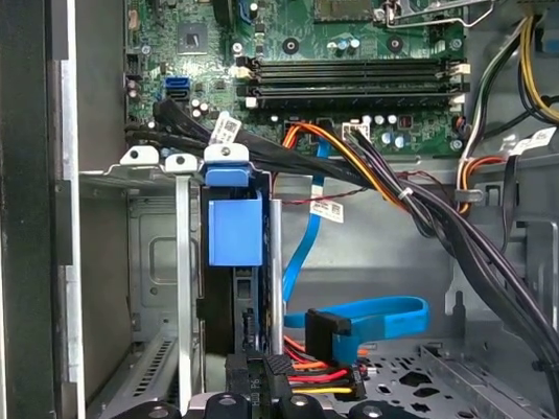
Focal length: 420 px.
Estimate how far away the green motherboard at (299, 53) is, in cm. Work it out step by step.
True span ≈ 24.4 cm
Endpoints: (125, 49), (462, 58)
Apparent span = √((462 - 125)² + (58 - 49)²) = 337 px
Distance from the camera = focal length × true span / apparent span = 420 × 24.4 / 337 = 30.4 cm
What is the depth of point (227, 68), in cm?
30.2
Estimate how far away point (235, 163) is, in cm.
16.3
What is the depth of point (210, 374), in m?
0.171
